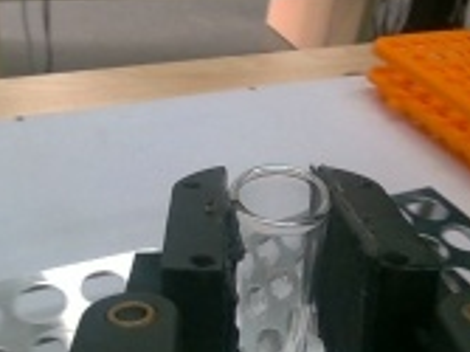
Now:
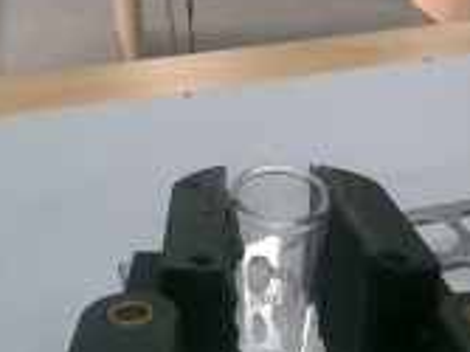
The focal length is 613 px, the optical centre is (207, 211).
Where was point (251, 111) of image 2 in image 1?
[83, 136]
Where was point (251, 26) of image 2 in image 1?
[112, 39]
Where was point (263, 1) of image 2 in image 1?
[124, 15]
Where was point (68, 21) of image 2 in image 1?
out of view
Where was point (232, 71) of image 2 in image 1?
[69, 95]
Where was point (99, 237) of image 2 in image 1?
out of view
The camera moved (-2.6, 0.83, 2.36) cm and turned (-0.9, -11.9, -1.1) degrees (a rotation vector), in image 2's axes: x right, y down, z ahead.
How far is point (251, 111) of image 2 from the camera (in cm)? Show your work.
In image 1: (83, 136)
Lens distortion: small
Without the rotation = (83, 136) rotated by (0.9, 11.9, 1.1) degrees = (213, 127)
Shift in x = 213 − 251 = -38 px
Pixels from centre = 213 − 207 = 6 px
Depth = (focal length × move right − pixels from centre × move ahead) ÷ shift = (613 × (-2.6) − 6 × 2.36) ÷ (-38) = (-1593.8 − 14.16) ÷ (-38) = -1607.96 ÷ (-38) = 42.3 cm
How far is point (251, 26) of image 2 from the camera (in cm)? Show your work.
In image 1: (112, 39)
Lens distortion: small
Without the rotation = (112, 39) rotated by (0.9, 11.9, 1.1) degrees = (243, 30)
Shift in x = 243 − 251 = -8 px, too small to triangulate
Depth ≈ 210.4 cm
